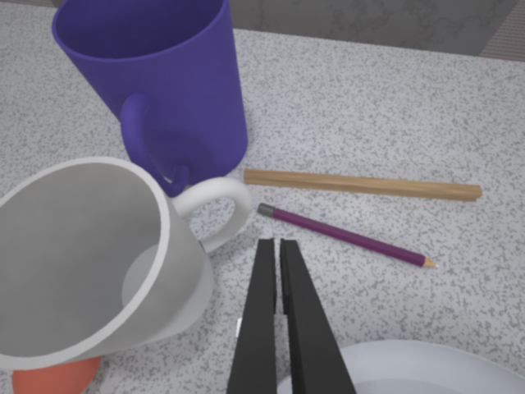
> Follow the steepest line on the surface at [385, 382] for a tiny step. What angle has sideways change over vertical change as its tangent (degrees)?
About 88 degrees
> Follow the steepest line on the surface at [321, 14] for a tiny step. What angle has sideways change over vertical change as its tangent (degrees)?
About 0 degrees
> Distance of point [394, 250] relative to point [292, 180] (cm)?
About 9 centimeters
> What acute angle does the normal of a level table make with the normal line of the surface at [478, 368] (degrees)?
About 42 degrees
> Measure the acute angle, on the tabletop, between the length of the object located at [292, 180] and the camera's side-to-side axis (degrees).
About 7 degrees
